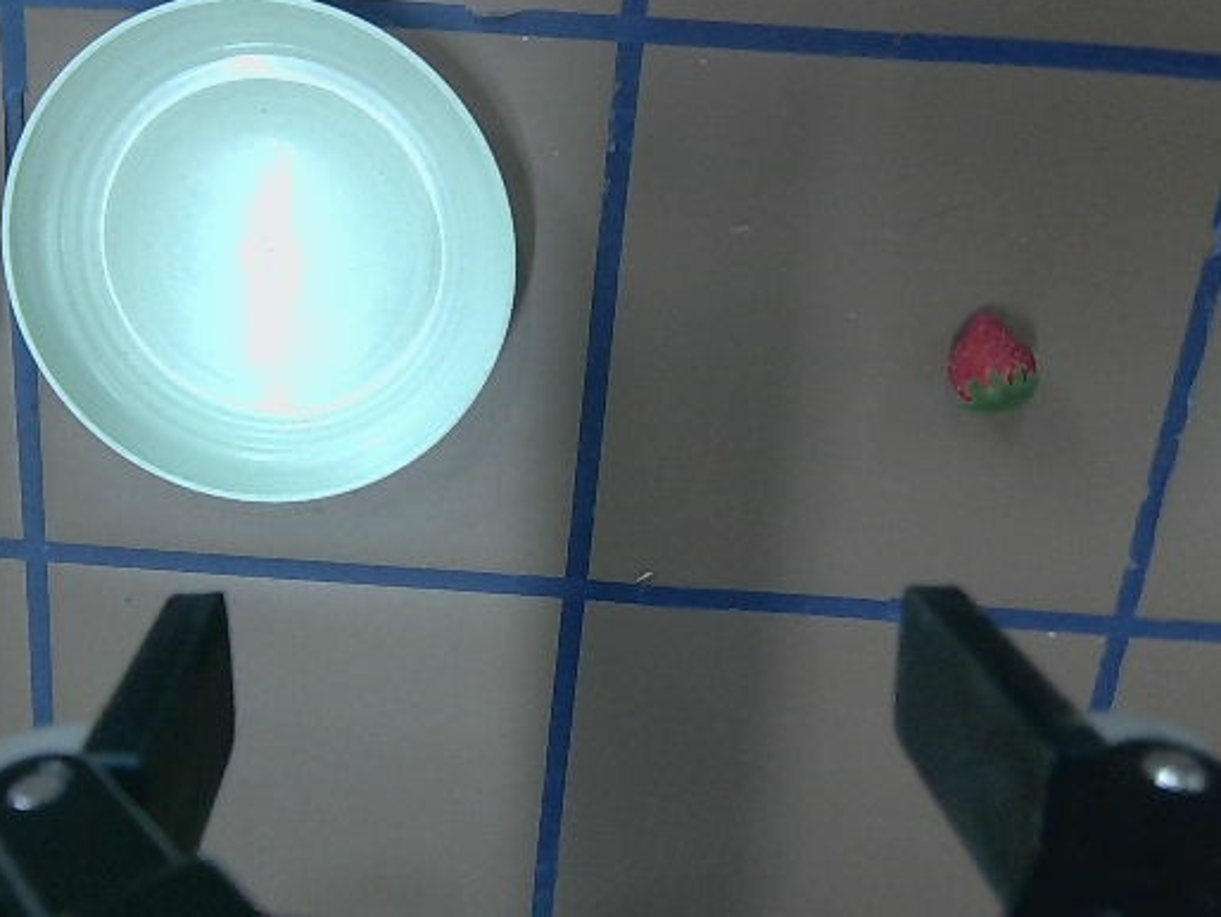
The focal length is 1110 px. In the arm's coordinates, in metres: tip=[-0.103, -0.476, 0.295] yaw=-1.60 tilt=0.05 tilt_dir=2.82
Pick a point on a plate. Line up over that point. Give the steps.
Plate: at (260, 241)
Spot straight below the gripper: (538, 250)
Offset right in the image ≈ -0.111 m
Offset up in the image ≈ 0.007 m
Image right, in the arm's axes = (cos(yaw), sin(yaw)) = (cos(-1.60), sin(-1.60)) = (-0.029, -1.000)
Image up, in the arm's axes = (-sin(yaw), cos(yaw)) = (1.000, -0.029)
Move = offset right * image right + offset up * image up = -0.111 * (-0.029, -1.000) + 0.007 * (1.000, -0.029) = (0.010, 0.111) m
Goal = tip + move = (-0.103, -0.476) + (0.010, 0.111) = (-0.093, -0.365) m
Length of the move = sqrt(0.010^2 + 0.111^2) = 0.111 m
Already lined up (within 0.02 m)? 0.111 >= 0.02, so no
